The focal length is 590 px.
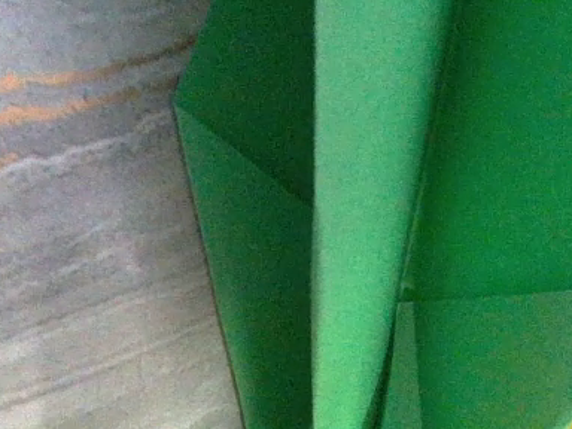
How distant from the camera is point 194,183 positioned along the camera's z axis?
67 millimetres

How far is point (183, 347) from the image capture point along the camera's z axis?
0.073 m

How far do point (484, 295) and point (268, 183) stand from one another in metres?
0.029

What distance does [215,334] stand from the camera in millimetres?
76

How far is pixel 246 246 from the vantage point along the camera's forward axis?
7.0cm

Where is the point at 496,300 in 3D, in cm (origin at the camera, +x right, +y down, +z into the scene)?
(2.5, 1.0, 6.8)

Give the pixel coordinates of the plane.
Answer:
[437, 134]

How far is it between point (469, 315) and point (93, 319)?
4.4 cm

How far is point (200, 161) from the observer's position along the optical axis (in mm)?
66

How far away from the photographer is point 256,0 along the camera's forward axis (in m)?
0.063

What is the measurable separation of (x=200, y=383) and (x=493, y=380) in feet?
0.124

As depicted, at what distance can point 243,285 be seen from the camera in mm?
72

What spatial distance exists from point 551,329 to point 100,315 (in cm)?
5.0

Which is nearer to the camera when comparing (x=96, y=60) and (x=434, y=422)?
(x=96, y=60)

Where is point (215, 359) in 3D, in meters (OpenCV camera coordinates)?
(-0.009, 0.019, 0.077)

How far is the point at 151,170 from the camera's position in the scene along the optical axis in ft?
0.211
